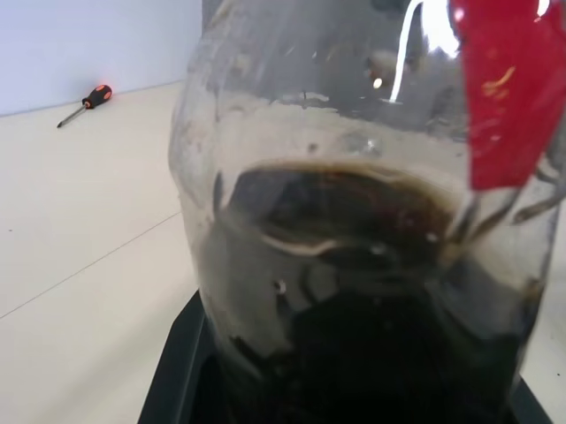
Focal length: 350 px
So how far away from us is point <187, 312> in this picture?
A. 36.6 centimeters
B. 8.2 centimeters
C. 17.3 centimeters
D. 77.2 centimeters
B. 8.2 centimeters
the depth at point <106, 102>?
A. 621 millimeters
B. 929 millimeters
A. 621 millimeters
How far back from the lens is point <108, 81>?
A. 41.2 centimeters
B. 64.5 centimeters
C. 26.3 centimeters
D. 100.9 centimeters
B. 64.5 centimeters
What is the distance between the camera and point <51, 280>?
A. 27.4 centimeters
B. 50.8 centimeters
A. 27.4 centimeters
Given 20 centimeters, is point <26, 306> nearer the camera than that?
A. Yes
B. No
B. No
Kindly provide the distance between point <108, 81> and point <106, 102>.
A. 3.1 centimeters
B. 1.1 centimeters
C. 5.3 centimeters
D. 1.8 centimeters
C. 5.3 centimeters
